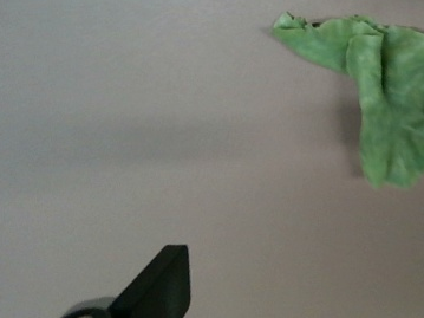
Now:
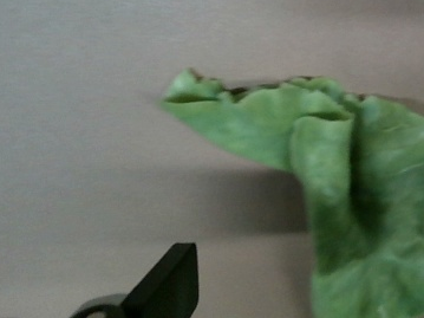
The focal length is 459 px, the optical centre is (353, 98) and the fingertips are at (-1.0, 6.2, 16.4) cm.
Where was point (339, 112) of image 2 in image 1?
[375, 33]
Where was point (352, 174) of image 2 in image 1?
[382, 70]
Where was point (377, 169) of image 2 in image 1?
[397, 66]
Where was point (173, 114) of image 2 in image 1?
[277, 38]
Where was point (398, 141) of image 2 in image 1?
[409, 49]
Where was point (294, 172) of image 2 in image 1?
[348, 73]
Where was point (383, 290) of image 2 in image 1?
[402, 149]
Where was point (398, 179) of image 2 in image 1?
[410, 73]
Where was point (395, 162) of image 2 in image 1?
[407, 62]
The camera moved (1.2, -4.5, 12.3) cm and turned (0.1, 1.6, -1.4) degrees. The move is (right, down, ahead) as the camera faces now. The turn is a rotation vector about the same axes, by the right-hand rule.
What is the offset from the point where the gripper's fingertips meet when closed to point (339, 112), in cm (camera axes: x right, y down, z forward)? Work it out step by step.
Match in image 1: (375, 33)
Lens distortion: small
Corrected for the turn = (375, 33) rotated by (-0.1, -1.6, 1.4) degrees = (364, 34)
Parallax in y = 34 - 112 = -78 px
Pixels from centre = 34 - 98 = -64 px
Depth = (focal length · move down - pixels from centre · move ahead) / parallax = (459 · (-4.5) - (-64) · 12.3) / (-78) = (-2065.5 - (-787.2)) / (-78) = -1278.3 / (-78) = 16.4 cm
Right of the camera = (x - centre x) · depth / focal length = (339 - 353) · 16.4 / 459 = -0.5 cm
Down from the camera = (y - centre y) · depth / focal length = (112 - 98) · 16.4 / 459 = 0.5 cm
From the fingertips = (right, down, depth) - fingertips = (-0.5, 0.5, 16.4) - (-1.0, 6.2, 16.4) = (0.5, -5.7, 0.0) cm
Between the fingers? no
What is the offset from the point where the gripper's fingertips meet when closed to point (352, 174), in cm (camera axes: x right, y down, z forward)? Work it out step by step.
Match in image 1: (382, 70)
Lens distortion: small
Corrected for the turn = (382, 70) rotated by (-0.1, -1.6, 1.4) degrees = (370, 71)
Parallax in y = 71 - 174 = -103 px
Pixels from centre = 71 - 98 = -27 px
Depth = (focal length · move down - pixels from centre · move ahead) / parallax = (459 · (-4.5) - (-27) · 12.3) / (-103) = (-2065.5 - (-332.1)) / (-103) = -1733.4 / (-103) = 16.8 cm
Right of the camera = (x - centre x) · depth / focal length = (352 - 353) · 16.8 / 459 = 0.0 cm
Down from the camera = (y - centre y) · depth / focal length = (174 - 98) · 16.8 / 459 = 2.8 cm
From the fingertips = (right, down, depth) - fingertips = (0.0, 2.8, 16.8) - (-1.0, 6.2, 16.4) = (1.0, -3.4, 0.4) cm
Between the fingers? no
